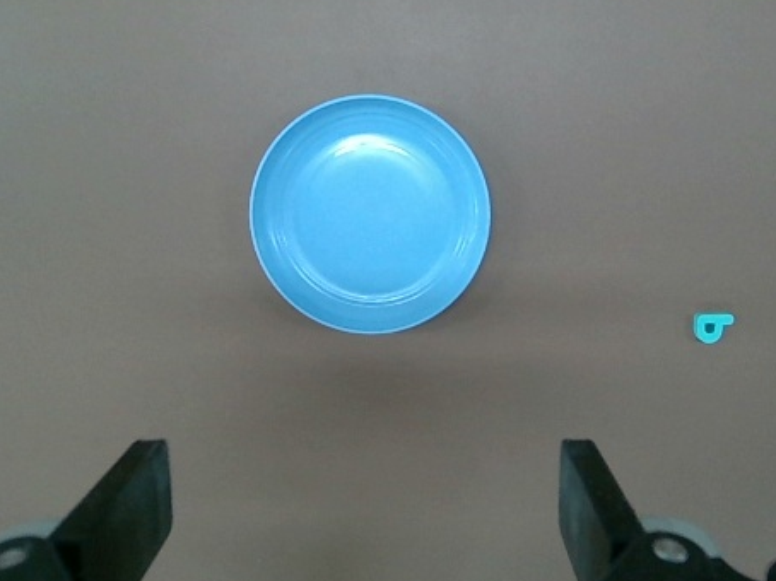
For the blue plate, the width is 20 cm.
The distance between the lens and the blue plate is 56 cm.
